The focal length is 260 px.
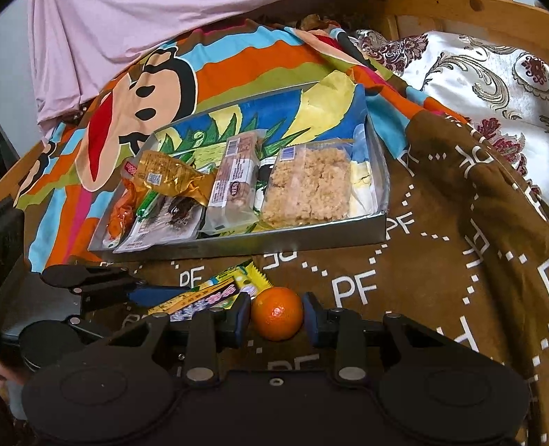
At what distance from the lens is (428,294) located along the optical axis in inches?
5.63

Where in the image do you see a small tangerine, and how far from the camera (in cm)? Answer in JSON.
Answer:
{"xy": [278, 313], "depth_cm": 11.9}

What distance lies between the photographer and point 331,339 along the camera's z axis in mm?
91

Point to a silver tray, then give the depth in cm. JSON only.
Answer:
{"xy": [274, 240], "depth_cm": 20.0}

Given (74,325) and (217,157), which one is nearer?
(74,325)

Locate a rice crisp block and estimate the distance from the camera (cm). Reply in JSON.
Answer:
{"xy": [308, 188], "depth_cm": 22.7}

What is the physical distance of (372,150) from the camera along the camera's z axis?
227mm

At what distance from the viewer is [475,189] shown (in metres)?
0.139

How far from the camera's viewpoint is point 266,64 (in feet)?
1.348

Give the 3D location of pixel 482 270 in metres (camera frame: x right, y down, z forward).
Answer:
(0.138, 0.029, 0.129)

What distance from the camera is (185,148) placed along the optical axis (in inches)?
15.80

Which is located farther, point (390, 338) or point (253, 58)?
point (253, 58)

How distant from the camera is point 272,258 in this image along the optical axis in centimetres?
21.6

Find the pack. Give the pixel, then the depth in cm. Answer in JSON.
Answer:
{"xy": [204, 296], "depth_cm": 20.0}

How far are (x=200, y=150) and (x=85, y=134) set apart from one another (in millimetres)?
316

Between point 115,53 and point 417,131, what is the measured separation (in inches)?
32.24

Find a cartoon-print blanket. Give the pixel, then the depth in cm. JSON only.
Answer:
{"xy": [152, 91], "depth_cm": 47.1}

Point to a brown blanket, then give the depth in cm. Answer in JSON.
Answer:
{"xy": [430, 275], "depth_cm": 15.1}

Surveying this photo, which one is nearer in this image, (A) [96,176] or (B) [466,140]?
(B) [466,140]

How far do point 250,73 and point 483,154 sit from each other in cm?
40.9

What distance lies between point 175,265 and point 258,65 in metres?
0.379

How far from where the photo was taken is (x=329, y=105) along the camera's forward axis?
32.2 cm

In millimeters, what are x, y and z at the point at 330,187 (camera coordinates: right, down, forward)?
(48, -31, 219)
